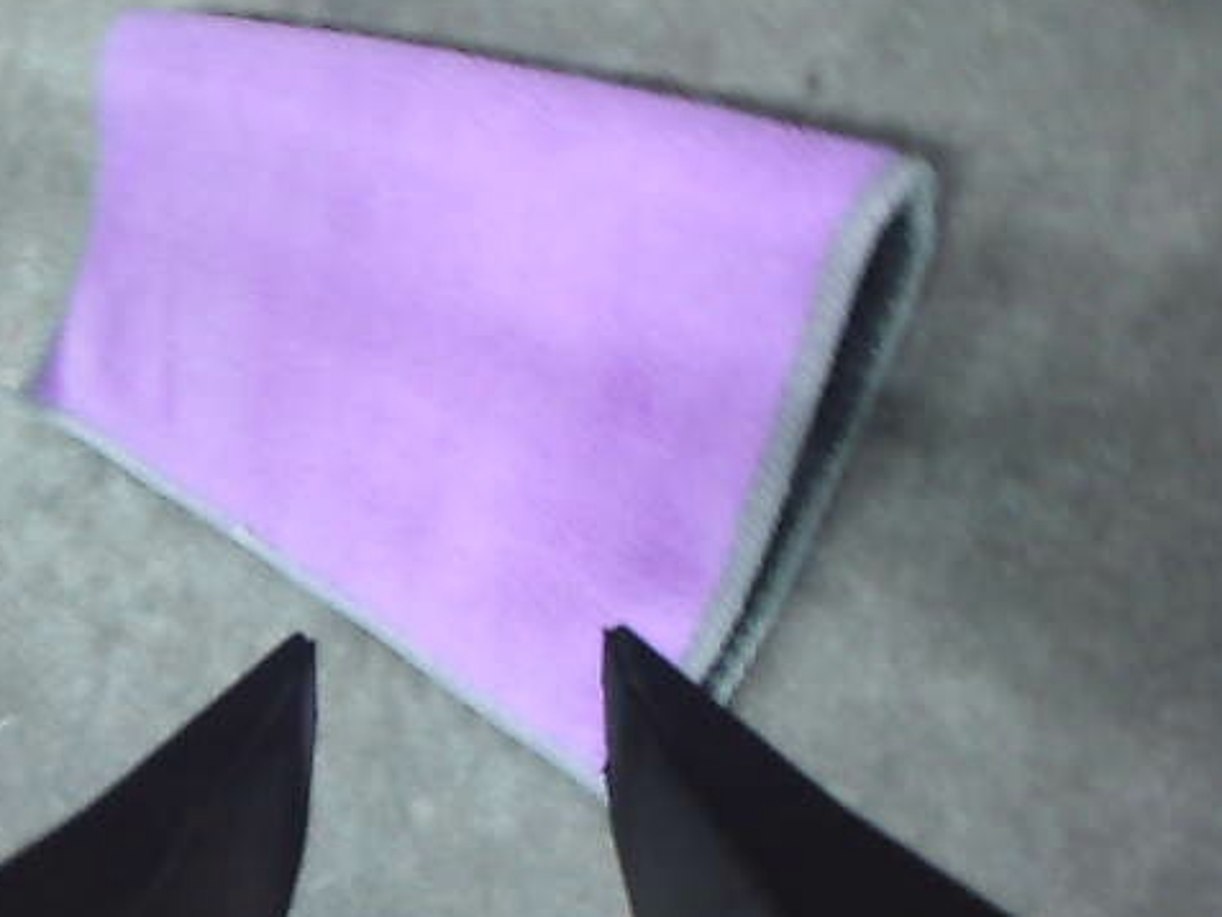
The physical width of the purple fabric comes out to 13 cm.
